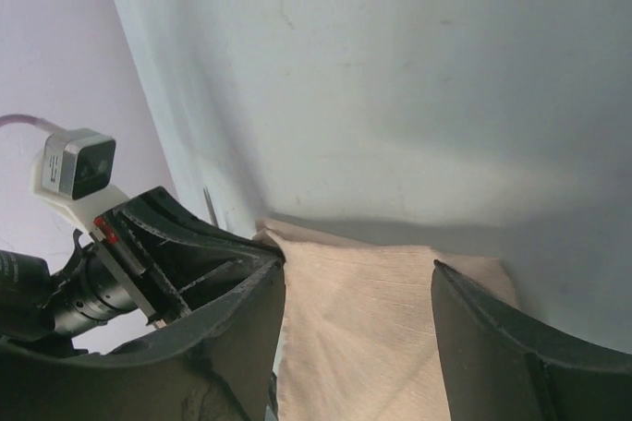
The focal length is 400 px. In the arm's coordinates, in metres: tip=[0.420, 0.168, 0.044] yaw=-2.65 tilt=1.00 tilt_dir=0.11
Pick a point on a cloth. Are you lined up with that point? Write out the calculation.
Cloth: pixel (359, 378)
Spot straight below the gripper: (419, 239)
Error right in the image ≈ -0.027 m
Error up in the image ≈ -0.115 m
Image right, in the arm's axes = (cos(yaw), sin(yaw)) = (cos(-2.65), sin(-2.65)) = (-0.882, -0.472)
Image up, in the arm's axes = (-sin(yaw), cos(yaw)) = (0.472, -0.882)
Move = error right × image right + error up × image up = -0.027 × (-0.882, -0.472) + (-0.115) × (0.472, -0.882) = (-0.030, 0.114) m
New position = tip + move = (0.420, 0.168) + (-0.030, 0.114) = (0.390, 0.282) m
Length of the move = √((-0.030)² + 0.114²) = 0.118 m
Lined up (within 0.02 m)? 0.118 ≥ 0.02, so no
